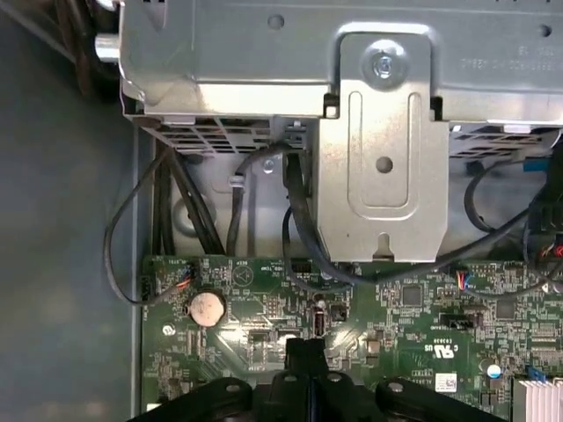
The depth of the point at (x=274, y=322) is 20.9 cm.
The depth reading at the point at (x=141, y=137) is 20.3 cm.
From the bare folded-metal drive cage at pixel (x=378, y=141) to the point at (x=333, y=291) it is 10.8 cm.
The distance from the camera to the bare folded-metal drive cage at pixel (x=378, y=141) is 12.7 cm.
